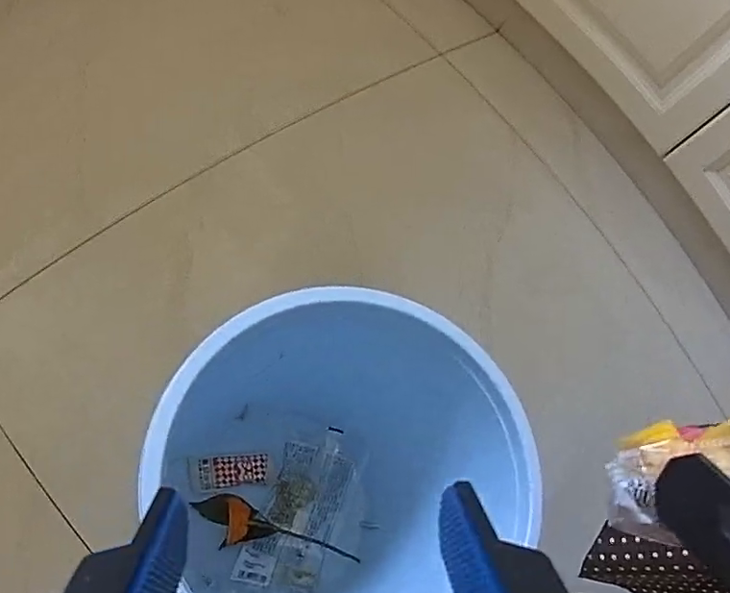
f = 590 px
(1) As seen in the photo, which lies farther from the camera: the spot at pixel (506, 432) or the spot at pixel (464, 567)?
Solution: The spot at pixel (506, 432)
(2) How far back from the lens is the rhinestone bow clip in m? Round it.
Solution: This image doesn't seem to have a rhinestone bow clip in it.
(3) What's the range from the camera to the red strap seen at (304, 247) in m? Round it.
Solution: I don't see a red strap.
